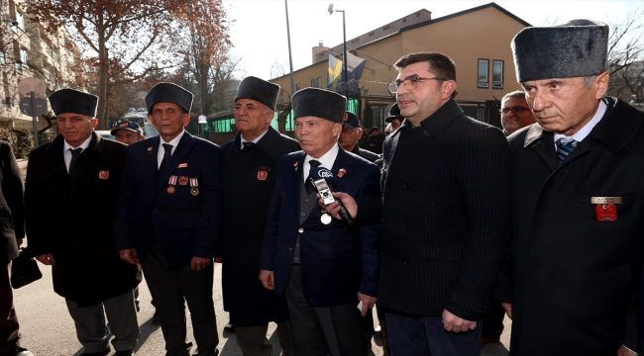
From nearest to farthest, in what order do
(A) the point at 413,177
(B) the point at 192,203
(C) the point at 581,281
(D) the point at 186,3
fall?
(C) the point at 581,281, (A) the point at 413,177, (B) the point at 192,203, (D) the point at 186,3

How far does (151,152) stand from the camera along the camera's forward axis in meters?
3.49

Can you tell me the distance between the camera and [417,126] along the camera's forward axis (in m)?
2.40

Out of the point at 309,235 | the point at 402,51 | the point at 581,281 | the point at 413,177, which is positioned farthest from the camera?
the point at 402,51

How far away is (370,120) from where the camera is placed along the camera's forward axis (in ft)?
44.9

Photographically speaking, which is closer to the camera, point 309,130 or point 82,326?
point 309,130

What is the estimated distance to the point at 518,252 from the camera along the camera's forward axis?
2070 millimetres

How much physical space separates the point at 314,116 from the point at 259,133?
31.1 inches

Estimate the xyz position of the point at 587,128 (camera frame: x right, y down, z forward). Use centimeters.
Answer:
(118, -22, 195)

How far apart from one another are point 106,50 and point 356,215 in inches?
691

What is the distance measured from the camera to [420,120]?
2365 millimetres

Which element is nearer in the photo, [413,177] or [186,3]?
[413,177]

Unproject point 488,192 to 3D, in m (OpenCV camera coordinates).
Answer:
(0.77, 0.07, 2.02)

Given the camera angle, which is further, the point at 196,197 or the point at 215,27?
the point at 215,27

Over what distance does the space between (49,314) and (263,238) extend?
2935mm

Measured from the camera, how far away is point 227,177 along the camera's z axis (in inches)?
134

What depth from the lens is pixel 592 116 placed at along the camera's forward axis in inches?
76.8

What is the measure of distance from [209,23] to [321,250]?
17211mm

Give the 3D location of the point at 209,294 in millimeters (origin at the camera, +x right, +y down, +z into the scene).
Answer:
(-886, 917, 3438)

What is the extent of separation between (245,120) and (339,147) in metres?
0.95

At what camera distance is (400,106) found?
2.38 meters

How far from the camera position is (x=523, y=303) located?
199 centimetres

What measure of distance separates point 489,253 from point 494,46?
89.0ft
